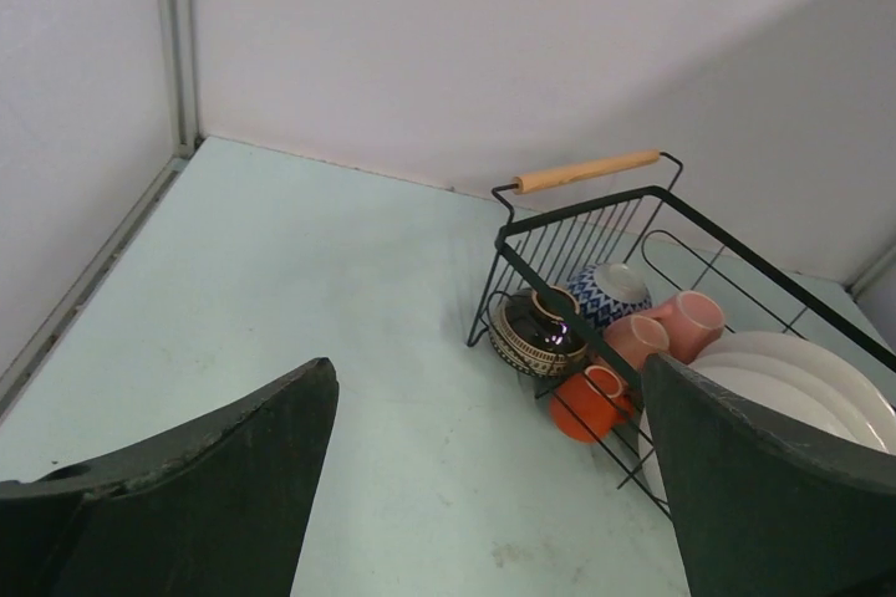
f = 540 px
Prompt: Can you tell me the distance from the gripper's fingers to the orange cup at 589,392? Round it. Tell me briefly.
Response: The gap between the jaw tips and the orange cup at 589,392 is about 37 cm.

